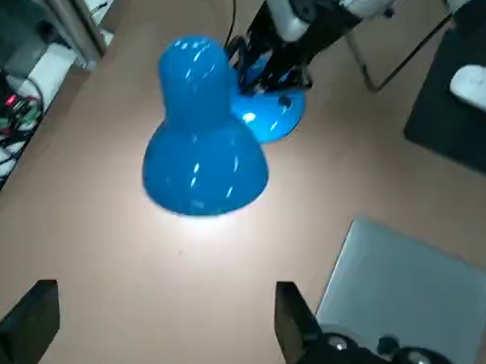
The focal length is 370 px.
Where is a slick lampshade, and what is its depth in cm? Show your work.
Position in the image: (204, 148)
Endpoints: (205, 37), (205, 215)
Apparent size = 215 - 37 = 178 px
Physical size ≈ 13.5 cm
Distance from the camera = focal length · physical size / apparent size = 370 · 13.5 / 178 = 28.1 cm
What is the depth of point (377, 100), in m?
0.581
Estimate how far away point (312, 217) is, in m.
0.549
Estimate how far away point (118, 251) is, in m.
0.551
